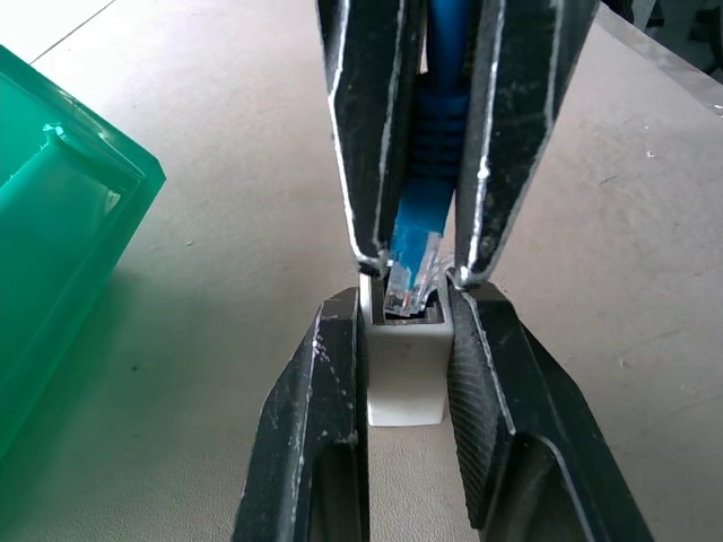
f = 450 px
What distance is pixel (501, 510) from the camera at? 2.5 in
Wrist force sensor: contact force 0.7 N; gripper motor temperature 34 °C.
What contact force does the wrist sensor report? 0.7 N
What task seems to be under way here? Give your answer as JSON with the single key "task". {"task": "plugging a cable into a socket, or unplugging it"}
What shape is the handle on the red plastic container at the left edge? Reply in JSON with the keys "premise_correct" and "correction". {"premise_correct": false, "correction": "The plastic container at the left edge is green, not red, and no handle is plain to see on it."}
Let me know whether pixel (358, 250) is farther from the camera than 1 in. yes
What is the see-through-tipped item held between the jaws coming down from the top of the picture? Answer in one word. Connector
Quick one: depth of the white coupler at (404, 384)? 3.7 in
